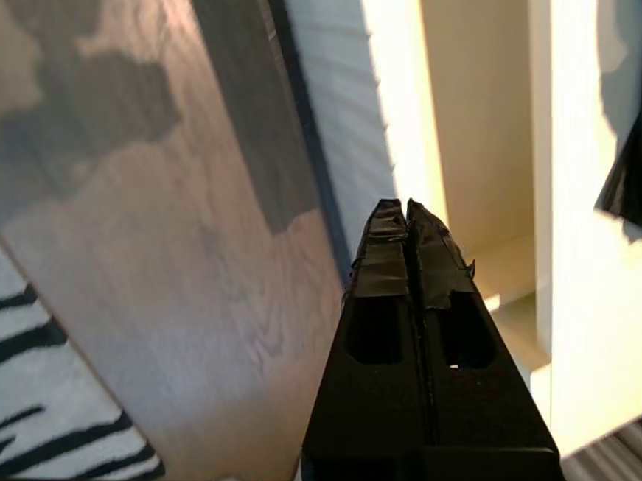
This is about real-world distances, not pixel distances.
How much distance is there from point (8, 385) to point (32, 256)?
197 millimetres

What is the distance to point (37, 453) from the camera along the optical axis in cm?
72.9

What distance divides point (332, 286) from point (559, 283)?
1.572 feet

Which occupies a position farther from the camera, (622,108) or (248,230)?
(248,230)

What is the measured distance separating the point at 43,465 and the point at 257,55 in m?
0.68

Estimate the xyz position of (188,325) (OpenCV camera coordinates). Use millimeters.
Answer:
(-196, 127, 725)

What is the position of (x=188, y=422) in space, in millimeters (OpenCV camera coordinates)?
(-217, 300, 797)

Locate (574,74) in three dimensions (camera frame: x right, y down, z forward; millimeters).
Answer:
(141, -92, 252)

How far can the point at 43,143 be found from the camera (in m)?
0.57

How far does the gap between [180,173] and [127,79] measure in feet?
0.41

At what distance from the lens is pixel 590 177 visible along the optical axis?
0.29 metres

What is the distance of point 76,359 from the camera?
0.69 meters

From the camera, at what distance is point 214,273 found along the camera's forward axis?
70.4cm

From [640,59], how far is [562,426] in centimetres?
31.0

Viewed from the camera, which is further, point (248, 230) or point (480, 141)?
point (248, 230)

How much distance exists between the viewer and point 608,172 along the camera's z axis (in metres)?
0.29

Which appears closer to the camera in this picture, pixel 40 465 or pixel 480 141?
pixel 480 141

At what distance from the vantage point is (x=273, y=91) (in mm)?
622

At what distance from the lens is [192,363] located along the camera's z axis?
75.4 centimetres

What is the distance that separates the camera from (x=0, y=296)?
62.7cm

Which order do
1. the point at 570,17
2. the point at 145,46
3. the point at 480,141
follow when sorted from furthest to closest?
the point at 145,46, the point at 480,141, the point at 570,17

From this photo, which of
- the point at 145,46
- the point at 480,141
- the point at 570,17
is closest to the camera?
the point at 570,17

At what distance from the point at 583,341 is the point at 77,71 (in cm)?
58.5
